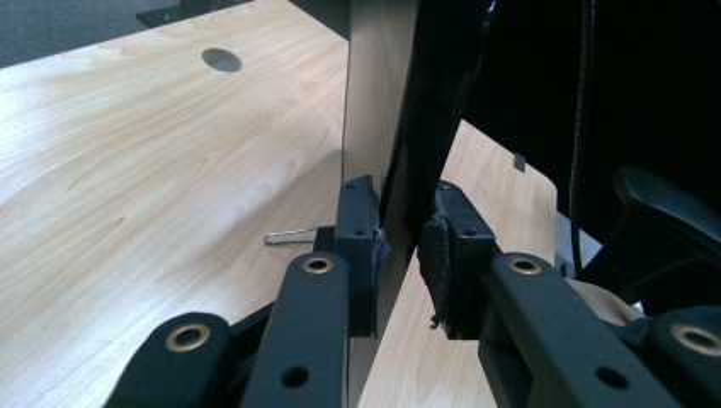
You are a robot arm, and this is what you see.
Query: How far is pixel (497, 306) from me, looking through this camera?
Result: Roughly 72 mm.
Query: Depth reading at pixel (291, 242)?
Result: Roughly 347 mm.
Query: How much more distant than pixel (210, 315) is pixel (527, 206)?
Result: Roughly 493 mm.
